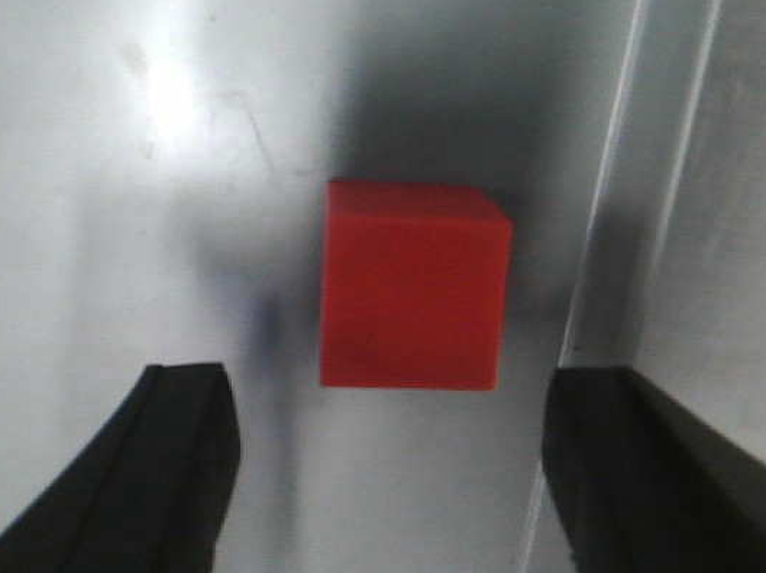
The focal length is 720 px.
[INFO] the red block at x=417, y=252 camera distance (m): 0.131
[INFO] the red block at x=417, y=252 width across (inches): 1.3
